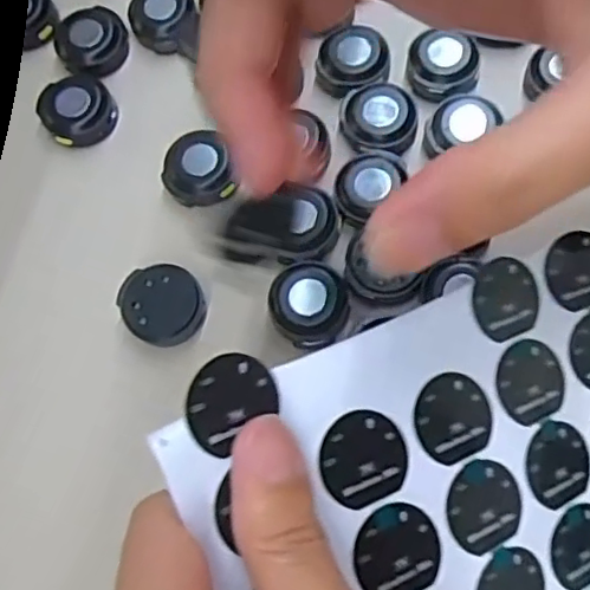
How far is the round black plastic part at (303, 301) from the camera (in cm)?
26.5
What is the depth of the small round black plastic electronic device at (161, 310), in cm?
27.0
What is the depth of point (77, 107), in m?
0.29
